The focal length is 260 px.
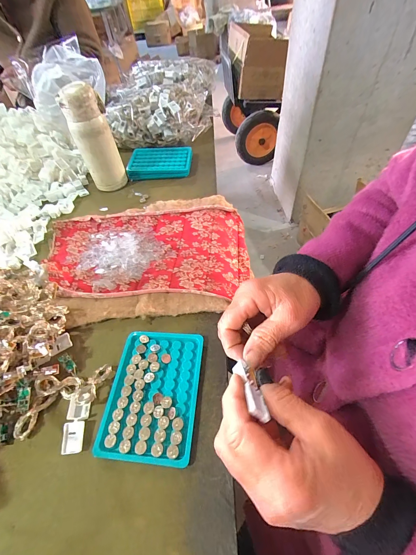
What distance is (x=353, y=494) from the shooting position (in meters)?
0.164

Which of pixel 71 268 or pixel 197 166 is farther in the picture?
pixel 197 166

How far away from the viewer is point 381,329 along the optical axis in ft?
0.775

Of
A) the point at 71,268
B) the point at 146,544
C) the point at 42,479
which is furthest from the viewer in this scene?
the point at 71,268

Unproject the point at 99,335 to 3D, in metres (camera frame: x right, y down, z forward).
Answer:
(-0.142, 0.076, 0.337)

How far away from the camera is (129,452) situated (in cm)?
24.6

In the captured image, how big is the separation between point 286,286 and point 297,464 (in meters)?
0.142

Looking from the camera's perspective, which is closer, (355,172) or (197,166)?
(197,166)

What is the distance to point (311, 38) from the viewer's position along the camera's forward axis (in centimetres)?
92.4

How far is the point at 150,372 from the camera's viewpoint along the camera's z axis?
291mm

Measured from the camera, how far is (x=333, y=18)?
786mm

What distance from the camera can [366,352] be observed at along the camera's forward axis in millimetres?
247

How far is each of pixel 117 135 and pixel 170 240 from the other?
0.363 m

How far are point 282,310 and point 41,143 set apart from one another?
63.3 centimetres

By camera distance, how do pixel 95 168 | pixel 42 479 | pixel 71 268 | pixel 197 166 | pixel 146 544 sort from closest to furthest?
pixel 146 544 < pixel 42 479 < pixel 71 268 < pixel 95 168 < pixel 197 166

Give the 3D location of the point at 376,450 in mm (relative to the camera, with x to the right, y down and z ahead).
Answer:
(150, 154, 229)

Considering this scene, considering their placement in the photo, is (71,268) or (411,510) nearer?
(411,510)

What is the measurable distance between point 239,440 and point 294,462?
0.120 ft

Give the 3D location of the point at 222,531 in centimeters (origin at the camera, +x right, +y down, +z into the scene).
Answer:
(1.2, 21.0, 21.3)

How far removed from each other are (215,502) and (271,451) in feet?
0.346

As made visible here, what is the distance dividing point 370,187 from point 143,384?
0.389 metres

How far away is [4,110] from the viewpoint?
1.917 ft

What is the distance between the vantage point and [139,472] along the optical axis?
242 millimetres
